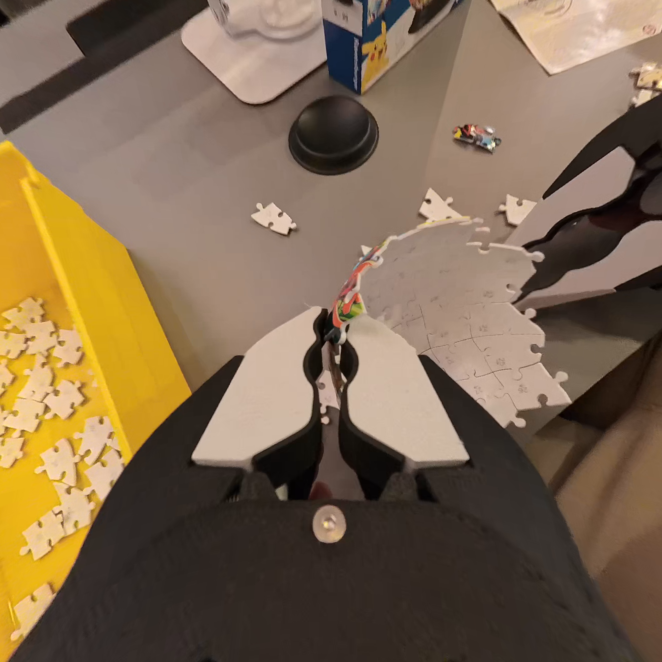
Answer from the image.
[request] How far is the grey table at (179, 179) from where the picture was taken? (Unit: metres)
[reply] 0.287 m from the camera.
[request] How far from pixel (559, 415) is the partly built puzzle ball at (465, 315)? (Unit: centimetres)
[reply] Around 22.7 cm, point to point.
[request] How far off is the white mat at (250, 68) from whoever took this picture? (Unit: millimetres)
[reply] It's roughly 309 mm from the lens.
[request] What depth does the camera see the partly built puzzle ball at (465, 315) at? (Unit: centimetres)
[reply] It's 17.2 cm away.
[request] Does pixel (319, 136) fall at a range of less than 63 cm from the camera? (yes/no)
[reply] yes
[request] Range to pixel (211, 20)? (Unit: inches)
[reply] The depth is 13.0 in.
